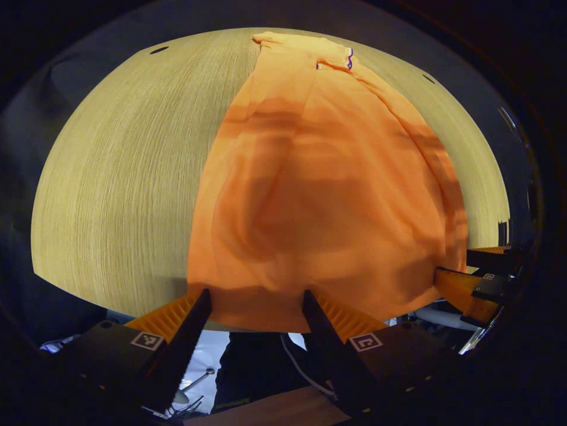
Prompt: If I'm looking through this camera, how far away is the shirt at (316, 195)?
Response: 15.4 centimeters

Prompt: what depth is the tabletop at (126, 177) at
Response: 14.0 centimeters

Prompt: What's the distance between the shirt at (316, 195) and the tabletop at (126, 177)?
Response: 18.7 centimeters

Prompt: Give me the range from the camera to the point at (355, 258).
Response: 14.8 centimeters

